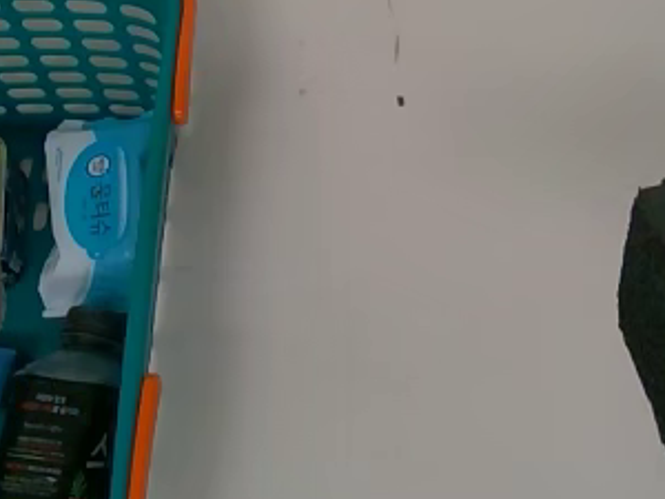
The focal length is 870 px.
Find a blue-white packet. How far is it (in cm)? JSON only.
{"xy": [91, 158], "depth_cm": 57.6}
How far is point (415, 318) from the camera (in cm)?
44.4
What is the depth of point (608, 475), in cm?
41.1
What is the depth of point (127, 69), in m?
0.582
